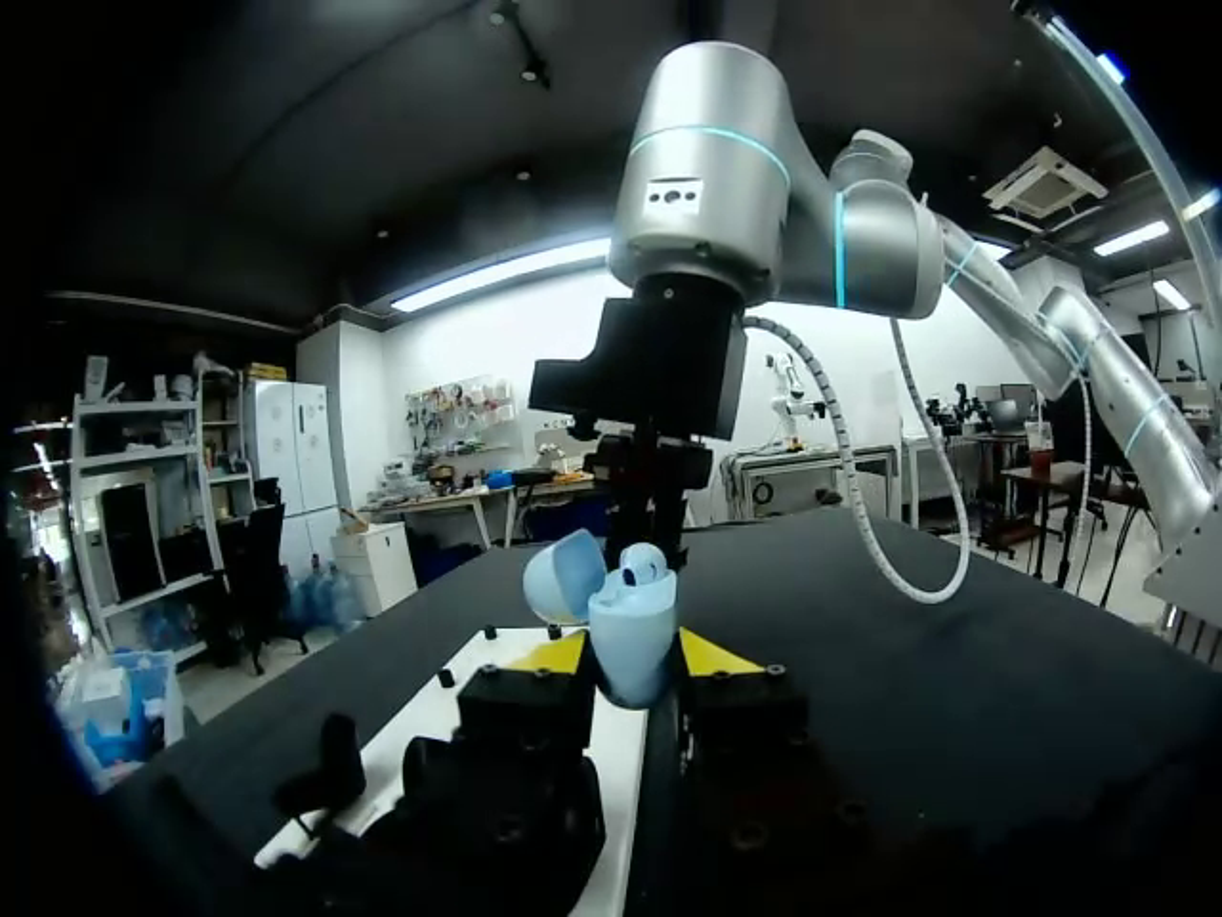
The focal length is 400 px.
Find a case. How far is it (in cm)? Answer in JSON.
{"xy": [634, 640], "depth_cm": 10.5}
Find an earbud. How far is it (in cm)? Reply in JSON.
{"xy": [646, 560], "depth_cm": 12.0}
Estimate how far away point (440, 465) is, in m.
3.274
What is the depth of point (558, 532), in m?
2.835
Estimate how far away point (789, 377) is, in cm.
257.7
